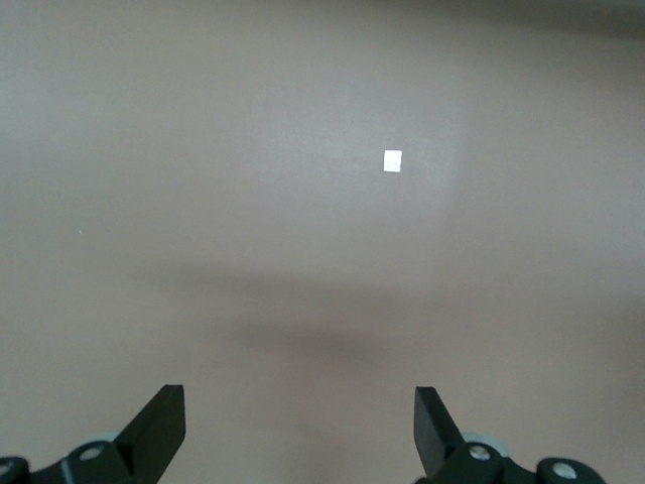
Query: What's the spatial distance between pixel x=270, y=160 and pixel x=128, y=165? [inches]
Result: About 8.2 in.
Query: Estimate the distance that separates pixel x=264, y=199 and pixel x=493, y=115. [inches]
Result: About 13.6 in apart.
Query: Estimate how far pixel x=241, y=71 lies from pixel x=488, y=450 in the physical scene. [inches]
Result: Roughly 21.9 in in a straight line.
Query: Which is at a greater distance from the camera, pixel x=270, y=160 or pixel x=488, y=450?
Result: Pixel x=270, y=160, by depth.
Query: Depth to pixel x=1, y=184, please. [inches]
Result: The camera is 22.4 in from pixel x=1, y=184.
Query: Where along the depth axis is pixel x=493, y=115, counting from the camera? [inches]
Result: The depth is 21.5 in.
